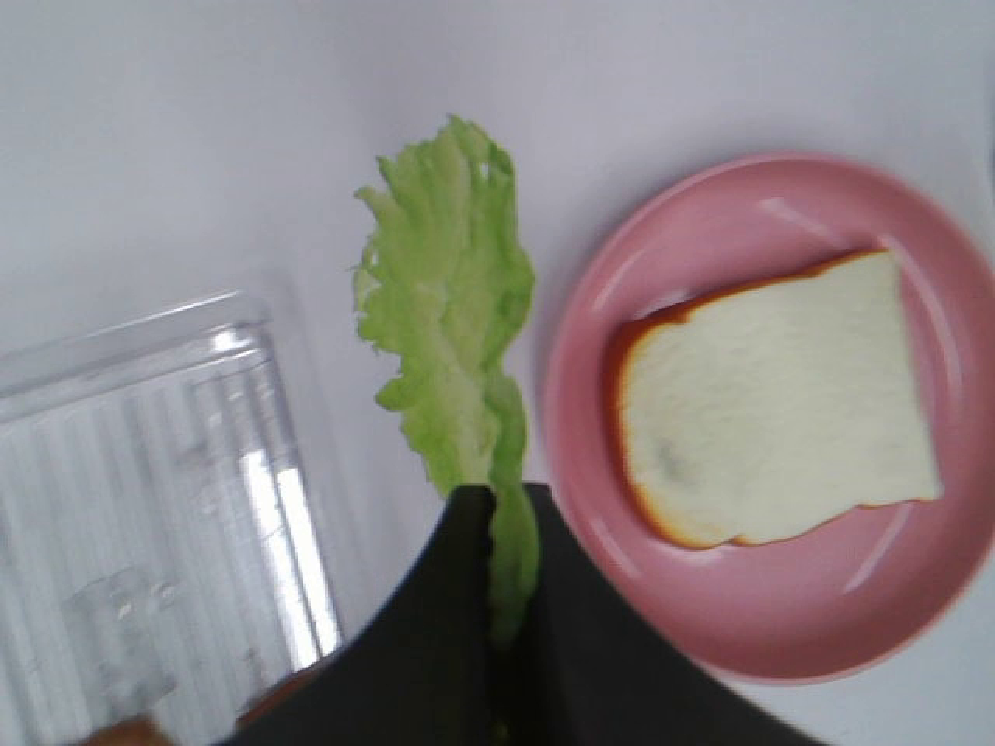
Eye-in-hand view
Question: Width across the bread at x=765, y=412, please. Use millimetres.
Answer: I'd say 128 mm.

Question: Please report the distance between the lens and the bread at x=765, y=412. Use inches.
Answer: 12.0 in from the camera.

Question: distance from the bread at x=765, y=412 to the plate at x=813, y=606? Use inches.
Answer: I'd say 3.6 in.

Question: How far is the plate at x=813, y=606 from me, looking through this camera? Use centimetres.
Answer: Somewhere near 32.7 cm.

